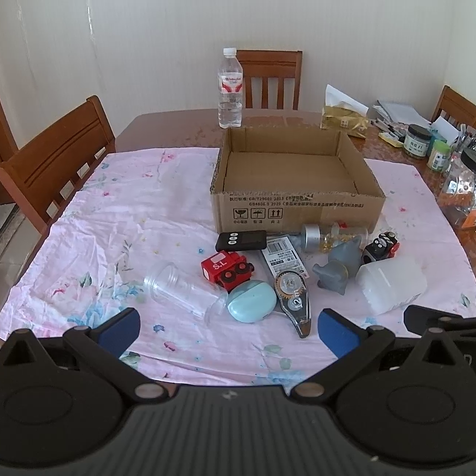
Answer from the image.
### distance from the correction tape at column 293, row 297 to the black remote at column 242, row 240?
11.1 cm

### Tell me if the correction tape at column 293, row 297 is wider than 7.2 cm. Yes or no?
No

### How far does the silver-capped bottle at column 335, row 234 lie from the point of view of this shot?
34.9 cm

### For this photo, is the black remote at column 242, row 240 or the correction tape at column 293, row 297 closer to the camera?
The correction tape

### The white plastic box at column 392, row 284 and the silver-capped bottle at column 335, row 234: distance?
10.2 cm

